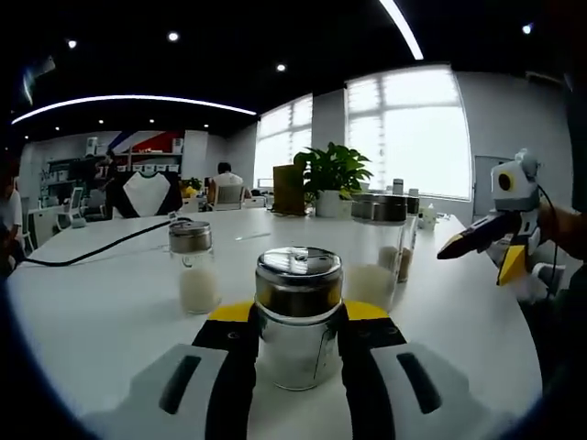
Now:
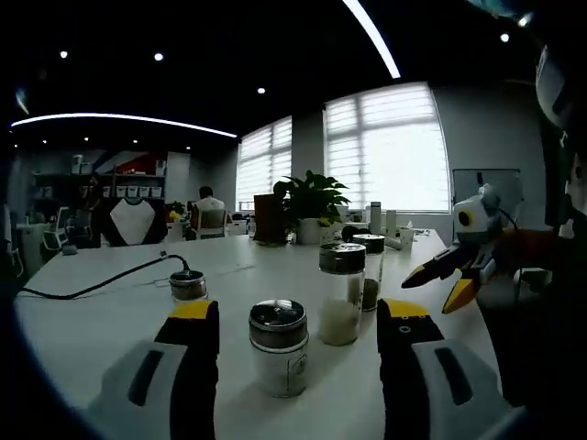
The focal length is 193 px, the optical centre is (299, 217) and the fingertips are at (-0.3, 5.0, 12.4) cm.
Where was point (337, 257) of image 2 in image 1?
[376, 201]
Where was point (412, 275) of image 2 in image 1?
[448, 245]
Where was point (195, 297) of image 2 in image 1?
[197, 249]
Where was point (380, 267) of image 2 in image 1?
[413, 231]
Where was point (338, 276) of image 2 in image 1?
[374, 229]
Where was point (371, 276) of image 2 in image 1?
[404, 241]
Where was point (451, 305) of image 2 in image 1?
[505, 276]
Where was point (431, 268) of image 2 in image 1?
[468, 238]
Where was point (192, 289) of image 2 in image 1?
[193, 239]
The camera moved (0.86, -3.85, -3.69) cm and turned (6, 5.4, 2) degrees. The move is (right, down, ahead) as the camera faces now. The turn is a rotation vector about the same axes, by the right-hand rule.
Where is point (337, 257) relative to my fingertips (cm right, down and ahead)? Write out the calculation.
In image 1: (376, 201)
Lens distortion: small
Corrected for the turn = (376, 201) rotated by (-6, -5.4, -2) degrees = (355, 219)
Parallax in y = 219 - 257 = -38 px
Pixels from centre = 219 - 217 = 2 px
Depth = (focal length × move down - pixels from centre × move ahead) / parallax = (193 × (-3.85) - 2 × (-3.69)) / (-38) = (-743.05 - (-7.38)) / (-38) = -735.67 / (-38) = 19.4 cm
Right of the camera = (x - centre x) × depth / focal length = (337 - 299) × 19.4 / 193 = 3.8 cm
Down from the camera = (y - centre y) × depth / focal length = (257 - 217) × 19.4 / 193 = 4.0 cm
From the fingertips = (right, down, depth) - fingertips = (3.8, 4.0, 19.4) - (-0.3, 5.0, 12.4) = (4.1, -1.0, 7.0) cm
Is that point where the fingertips would close? no
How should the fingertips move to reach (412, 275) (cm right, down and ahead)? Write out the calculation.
In image 1: (448, 245)
Lens distortion: too large to triangulate
Estimated depth ≈ 26.1 cm
Right of the camera ≈ 18.0 cm
Down from the camera ≈ 9.2 cm
From the fingertips = (right, down, depth) - fingertips = (18.0, 9.2, 26.1) - (-0.3, 5.0, 12.4) = (18.3, 4.2, 13.7) cm
Is that point where the fingertips would close? no
